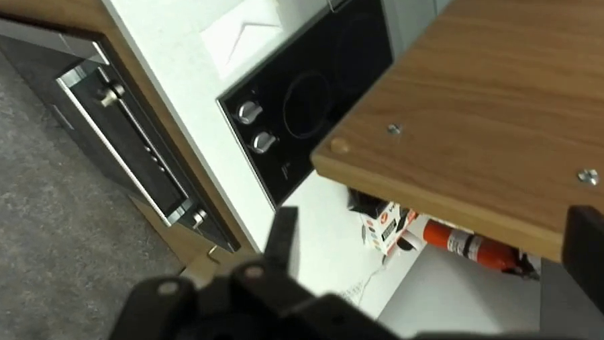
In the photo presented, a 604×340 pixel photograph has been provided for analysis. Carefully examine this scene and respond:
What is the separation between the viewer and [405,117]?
277 mm

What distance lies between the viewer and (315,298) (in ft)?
0.326

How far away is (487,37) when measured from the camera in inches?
11.64

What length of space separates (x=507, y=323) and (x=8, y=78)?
1.571 metres

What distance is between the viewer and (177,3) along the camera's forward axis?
2.478ft

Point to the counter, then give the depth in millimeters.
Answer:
[170,13], 752 millimeters

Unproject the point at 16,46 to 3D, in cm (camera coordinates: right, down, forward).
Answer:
(-68.6, -30.0, 123.1)

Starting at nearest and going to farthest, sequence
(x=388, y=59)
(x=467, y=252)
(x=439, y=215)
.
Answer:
1. (x=439, y=215)
2. (x=388, y=59)
3. (x=467, y=252)

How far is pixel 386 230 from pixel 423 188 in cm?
106.0

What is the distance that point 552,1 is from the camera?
11.64 inches

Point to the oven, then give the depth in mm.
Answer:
[110,121], 1016 mm

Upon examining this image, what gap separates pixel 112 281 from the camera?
1924 millimetres

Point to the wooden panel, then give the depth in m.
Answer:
[545, 60], 0.265 m

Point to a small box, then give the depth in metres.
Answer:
[386, 224], 1.255 metres

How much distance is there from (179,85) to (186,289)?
730mm

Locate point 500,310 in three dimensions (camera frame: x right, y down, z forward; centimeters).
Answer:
(54.8, 38.6, 133.2)

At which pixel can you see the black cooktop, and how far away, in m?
(311, 94), 1.034 m

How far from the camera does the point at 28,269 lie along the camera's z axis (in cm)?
167.3

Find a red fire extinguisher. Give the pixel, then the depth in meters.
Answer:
(472, 247), 1.351 meters

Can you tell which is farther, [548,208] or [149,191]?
[149,191]

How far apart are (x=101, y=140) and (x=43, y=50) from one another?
0.728 feet

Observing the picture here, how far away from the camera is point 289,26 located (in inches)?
36.87

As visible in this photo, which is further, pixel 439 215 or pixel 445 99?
pixel 445 99
